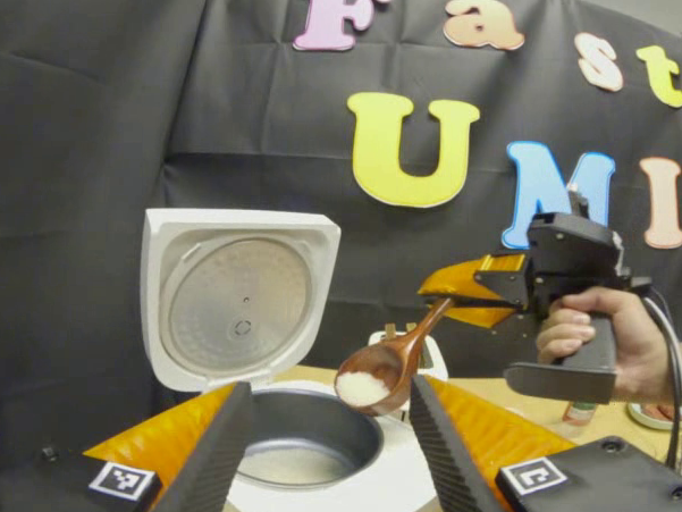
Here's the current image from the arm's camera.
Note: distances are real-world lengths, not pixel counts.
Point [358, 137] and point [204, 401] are 0.893 m apart.
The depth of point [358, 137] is 0.907 m.
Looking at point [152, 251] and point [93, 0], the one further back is point [93, 0].
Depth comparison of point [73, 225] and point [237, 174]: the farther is point [237, 174].
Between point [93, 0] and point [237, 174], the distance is 0.704 m.
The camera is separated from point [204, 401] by 0.125 m.
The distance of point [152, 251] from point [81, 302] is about 0.612 m.
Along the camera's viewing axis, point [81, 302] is 0.695 m out.
